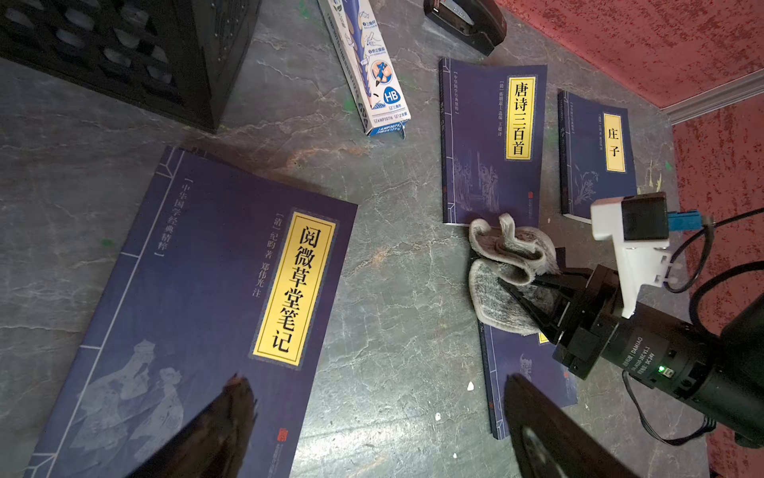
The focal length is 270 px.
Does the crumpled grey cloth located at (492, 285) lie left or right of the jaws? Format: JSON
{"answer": "right"}
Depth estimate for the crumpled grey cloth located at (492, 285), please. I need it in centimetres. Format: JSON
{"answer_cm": 30.1}
